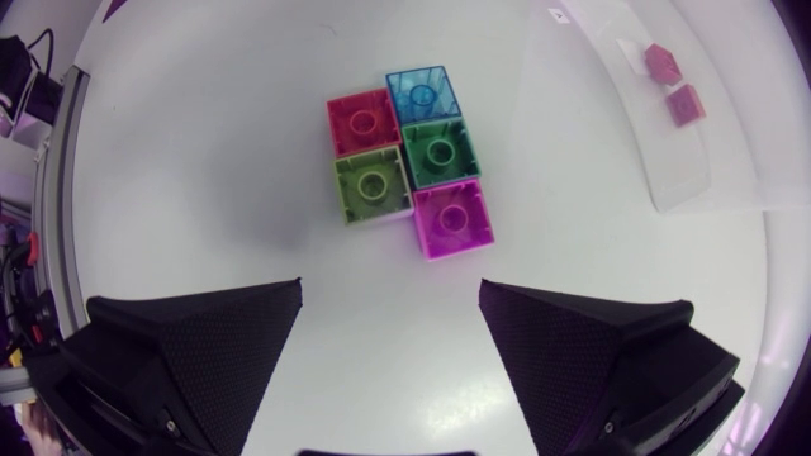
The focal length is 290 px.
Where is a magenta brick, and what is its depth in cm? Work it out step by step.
Location: (454, 229)
Edges: (442, 186), (460, 252)
Apparent size = √((460 − 442)² + (252 − 186)²) = 68 px
Physical size ≈ 3.1 cm
Depth = focal length × physical size ÷ apparent size = 290 × 3.1 ÷ 68 = 13.2 cm
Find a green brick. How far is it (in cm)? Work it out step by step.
Location: (444, 164)
Edges: (434, 122), (447, 183)
Apparent size = √((447 − 434)² + (183 − 122)²) = 62 px
Physical size ≈ 3.0 cm
Depth = focal length × physical size ÷ apparent size = 290 × 3.0 ÷ 62 = 14.0 cm
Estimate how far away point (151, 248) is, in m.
0.147
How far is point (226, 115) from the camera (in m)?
0.159
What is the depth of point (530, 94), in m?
0.159
